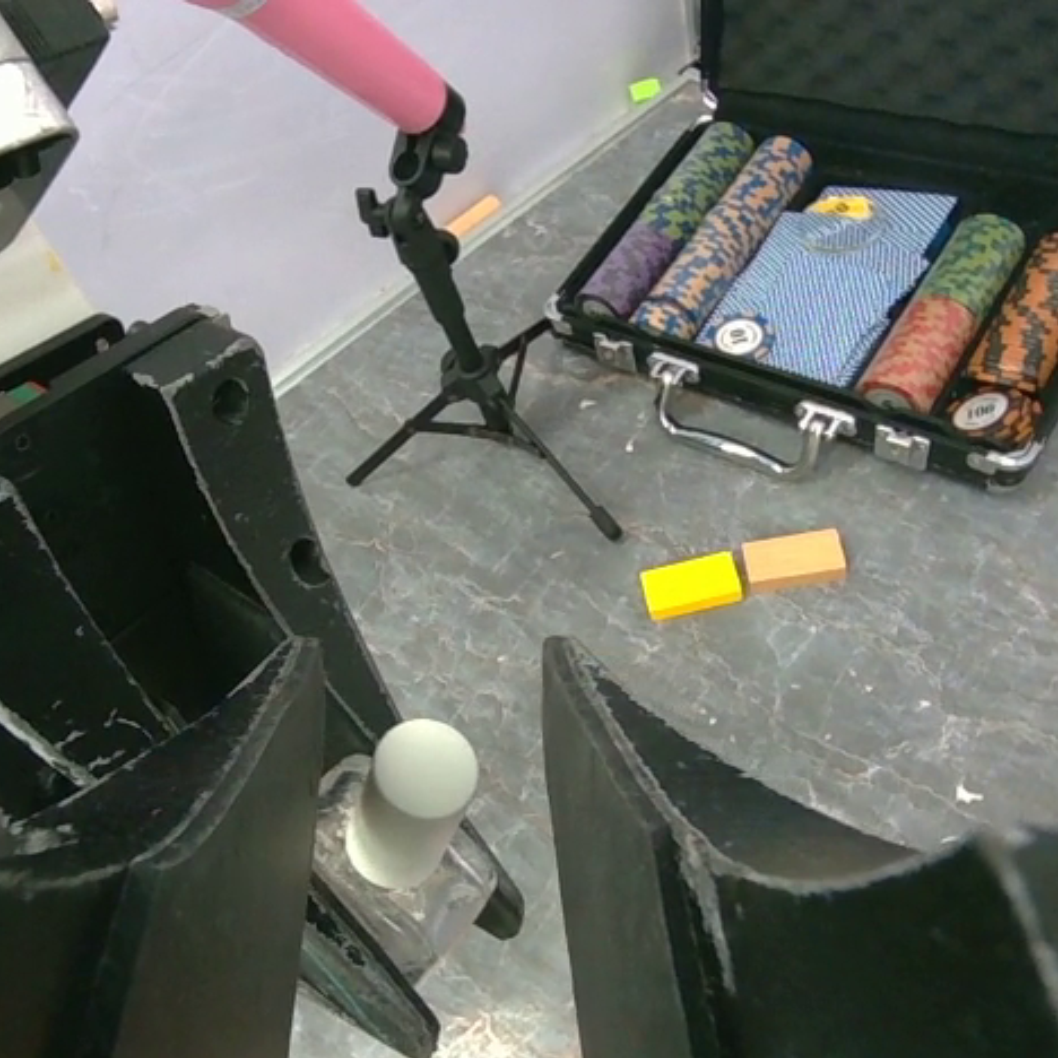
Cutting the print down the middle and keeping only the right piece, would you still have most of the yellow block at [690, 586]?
yes
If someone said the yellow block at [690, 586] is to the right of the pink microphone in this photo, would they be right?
yes
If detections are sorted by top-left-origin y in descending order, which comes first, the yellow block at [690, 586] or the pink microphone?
the yellow block
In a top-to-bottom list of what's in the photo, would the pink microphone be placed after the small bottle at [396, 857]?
no
